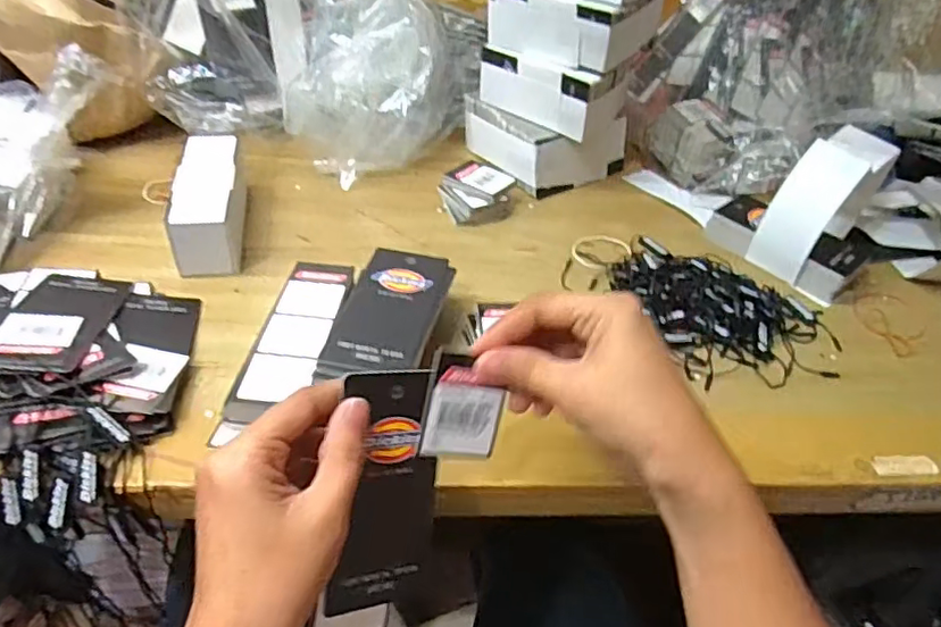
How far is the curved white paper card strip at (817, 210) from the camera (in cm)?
48.8
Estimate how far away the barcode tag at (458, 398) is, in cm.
29.5
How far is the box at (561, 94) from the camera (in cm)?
56.2
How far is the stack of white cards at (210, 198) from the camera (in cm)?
46.8
